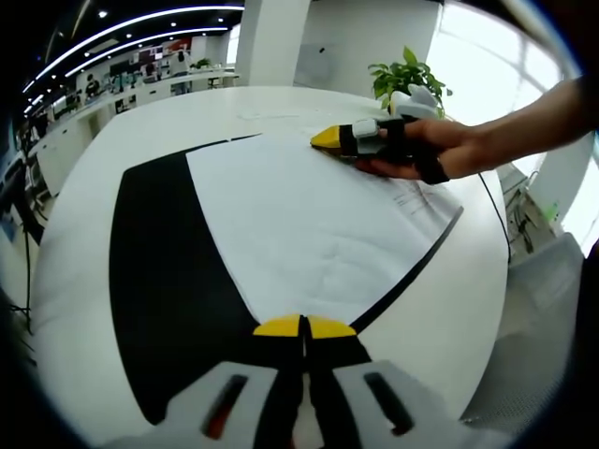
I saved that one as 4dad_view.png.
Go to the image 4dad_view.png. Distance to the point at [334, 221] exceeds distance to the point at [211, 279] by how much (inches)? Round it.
2 inches

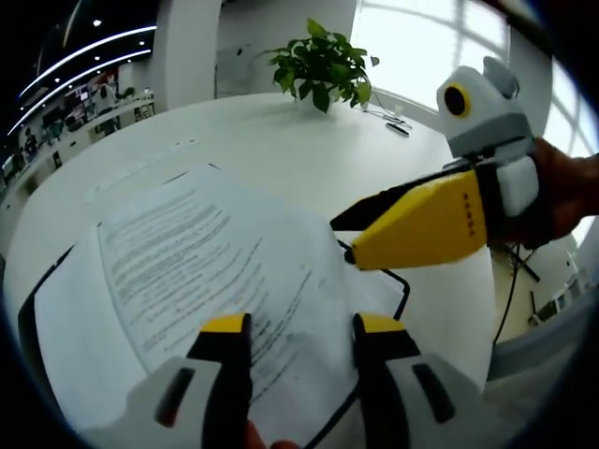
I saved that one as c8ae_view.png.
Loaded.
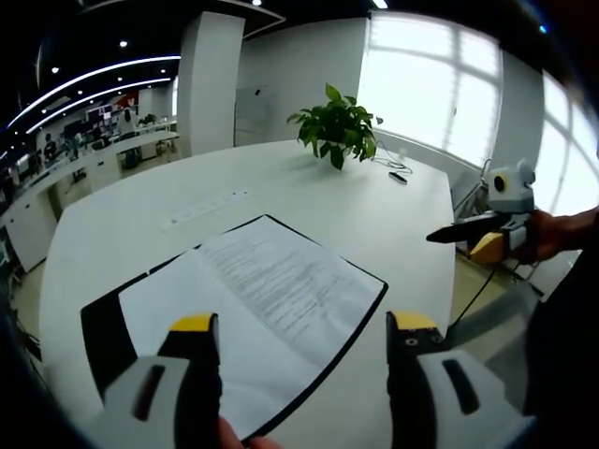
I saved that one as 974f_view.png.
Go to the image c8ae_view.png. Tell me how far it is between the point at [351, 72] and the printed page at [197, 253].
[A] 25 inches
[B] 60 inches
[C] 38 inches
A

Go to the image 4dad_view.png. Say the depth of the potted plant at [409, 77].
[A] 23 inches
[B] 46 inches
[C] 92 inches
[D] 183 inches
A

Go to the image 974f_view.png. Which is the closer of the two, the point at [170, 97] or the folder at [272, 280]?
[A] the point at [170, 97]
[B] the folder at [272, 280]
B

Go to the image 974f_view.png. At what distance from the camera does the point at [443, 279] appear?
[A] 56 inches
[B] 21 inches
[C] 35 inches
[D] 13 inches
D

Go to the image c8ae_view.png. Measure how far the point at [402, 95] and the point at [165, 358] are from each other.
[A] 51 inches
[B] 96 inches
B

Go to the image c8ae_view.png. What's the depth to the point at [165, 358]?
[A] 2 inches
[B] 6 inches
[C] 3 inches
C

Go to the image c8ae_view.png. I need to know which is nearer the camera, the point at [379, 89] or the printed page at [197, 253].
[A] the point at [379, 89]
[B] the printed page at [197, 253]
B

